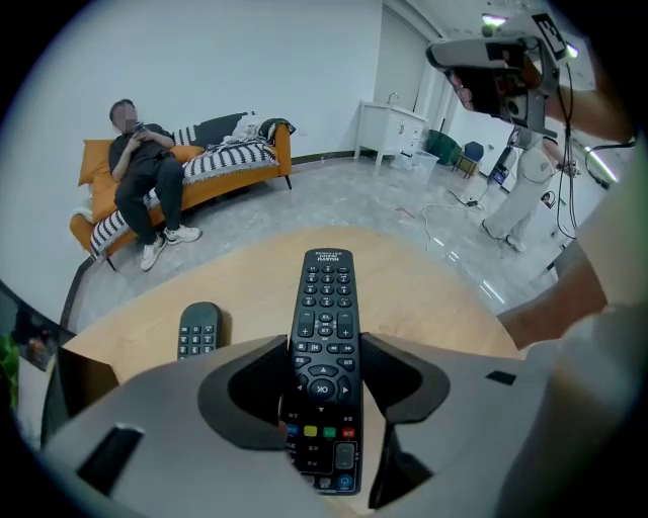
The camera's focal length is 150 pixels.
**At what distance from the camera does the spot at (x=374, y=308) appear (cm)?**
15.0 centimetres.

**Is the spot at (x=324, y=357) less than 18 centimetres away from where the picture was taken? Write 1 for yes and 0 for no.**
1

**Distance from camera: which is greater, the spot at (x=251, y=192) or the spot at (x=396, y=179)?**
The spot at (x=396, y=179).

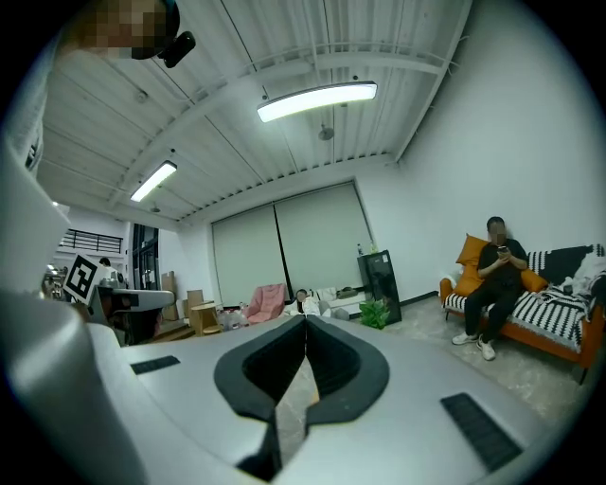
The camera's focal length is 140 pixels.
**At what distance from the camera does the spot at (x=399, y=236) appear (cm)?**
227.5 centimetres.

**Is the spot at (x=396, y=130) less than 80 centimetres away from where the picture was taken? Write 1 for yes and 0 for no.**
0

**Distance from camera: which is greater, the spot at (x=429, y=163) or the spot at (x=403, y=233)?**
The spot at (x=403, y=233).

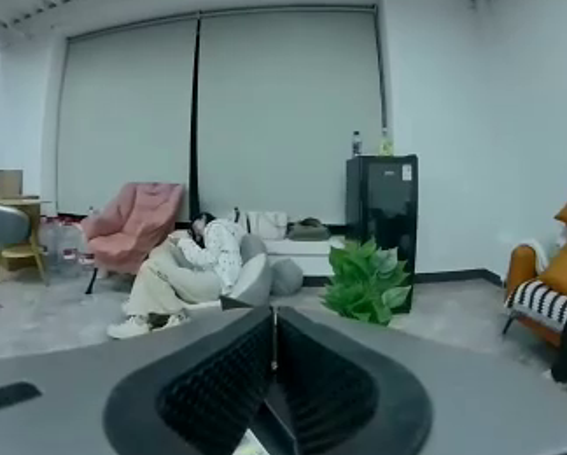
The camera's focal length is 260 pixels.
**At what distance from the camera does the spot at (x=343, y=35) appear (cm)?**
202.5 centimetres.

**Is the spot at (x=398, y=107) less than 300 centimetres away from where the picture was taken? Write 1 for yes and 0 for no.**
1

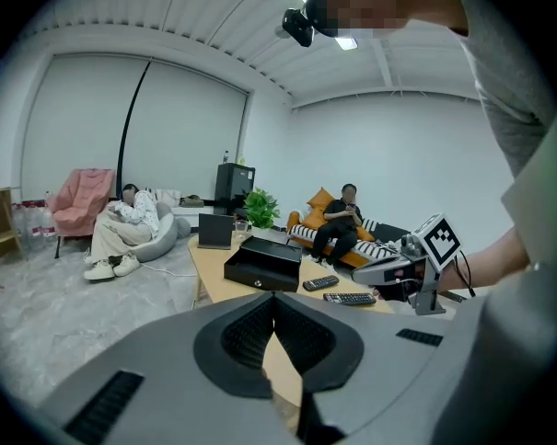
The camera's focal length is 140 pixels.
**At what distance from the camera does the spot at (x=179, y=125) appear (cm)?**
148.9 centimetres.

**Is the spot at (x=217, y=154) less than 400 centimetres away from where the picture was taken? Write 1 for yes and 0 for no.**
1

